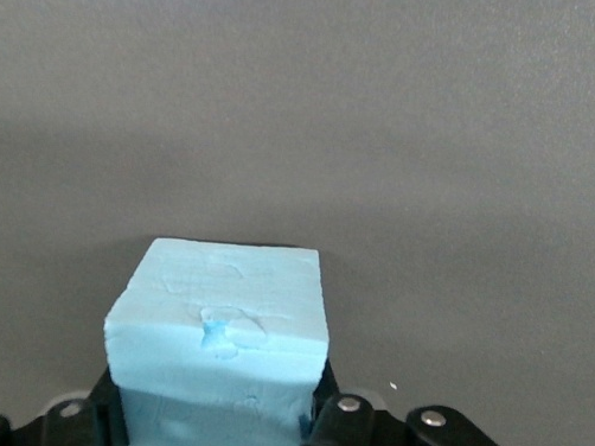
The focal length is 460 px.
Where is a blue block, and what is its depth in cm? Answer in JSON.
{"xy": [216, 331], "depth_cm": 12.0}
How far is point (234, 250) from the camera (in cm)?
16.1
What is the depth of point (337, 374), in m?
0.19
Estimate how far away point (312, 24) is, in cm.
15.8
